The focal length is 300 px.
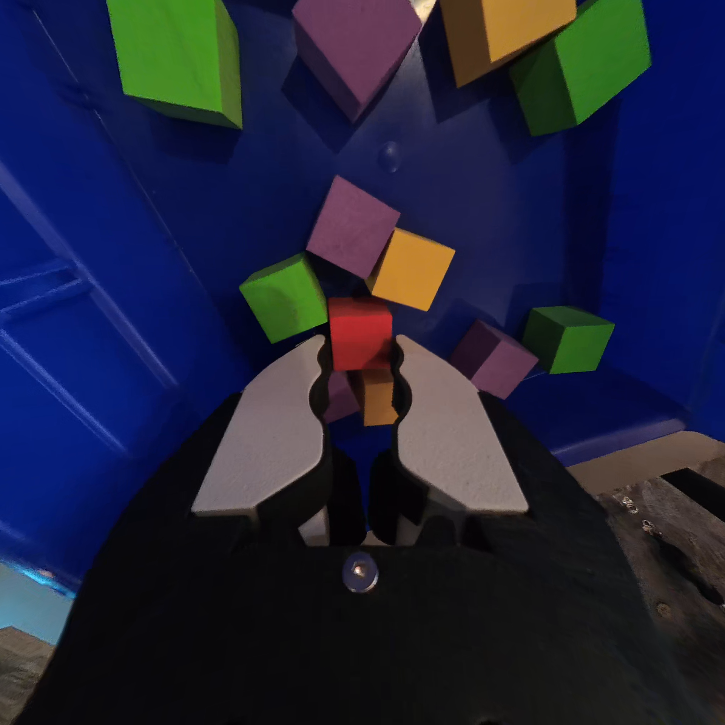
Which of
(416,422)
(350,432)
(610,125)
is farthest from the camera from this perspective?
(350,432)

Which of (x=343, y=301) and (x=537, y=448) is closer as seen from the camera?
(x=537, y=448)

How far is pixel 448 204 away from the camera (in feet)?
0.422

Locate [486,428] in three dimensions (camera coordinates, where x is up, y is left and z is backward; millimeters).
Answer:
(-17, -33, -81)

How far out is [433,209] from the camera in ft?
0.423

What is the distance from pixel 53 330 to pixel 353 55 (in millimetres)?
104

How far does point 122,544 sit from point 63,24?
0.146 meters

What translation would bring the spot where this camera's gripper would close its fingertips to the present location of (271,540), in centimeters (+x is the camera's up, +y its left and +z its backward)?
(-4.3, 1.6, 8.6)

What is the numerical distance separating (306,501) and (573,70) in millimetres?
144

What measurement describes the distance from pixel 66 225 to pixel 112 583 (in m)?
0.086

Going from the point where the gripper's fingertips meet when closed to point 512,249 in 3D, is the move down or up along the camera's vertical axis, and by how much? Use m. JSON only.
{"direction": "up", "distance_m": 0.043}

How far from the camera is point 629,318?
5.83 inches

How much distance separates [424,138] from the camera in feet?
0.381

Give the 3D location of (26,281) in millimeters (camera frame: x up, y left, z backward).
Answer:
(18, 74, -67)

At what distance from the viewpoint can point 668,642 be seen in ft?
0.879

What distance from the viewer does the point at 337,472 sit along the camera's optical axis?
0.115 meters

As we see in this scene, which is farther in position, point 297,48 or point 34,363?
point 297,48

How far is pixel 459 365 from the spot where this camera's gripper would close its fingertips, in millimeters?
52

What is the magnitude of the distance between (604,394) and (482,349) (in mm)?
73

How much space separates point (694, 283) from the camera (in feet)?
0.386

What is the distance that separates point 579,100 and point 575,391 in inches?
5.01

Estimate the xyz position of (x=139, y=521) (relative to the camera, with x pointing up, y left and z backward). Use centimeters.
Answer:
(-3.2, 4.4, -6.0)

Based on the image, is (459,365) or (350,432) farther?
(350,432)

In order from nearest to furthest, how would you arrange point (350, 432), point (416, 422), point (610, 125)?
point (416, 422) < point (610, 125) < point (350, 432)

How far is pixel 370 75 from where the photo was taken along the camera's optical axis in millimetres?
86

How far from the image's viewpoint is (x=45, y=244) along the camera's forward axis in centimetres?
7.4

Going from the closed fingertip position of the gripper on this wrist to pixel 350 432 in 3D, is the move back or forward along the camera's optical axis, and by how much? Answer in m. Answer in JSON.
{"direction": "forward", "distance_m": 0.039}
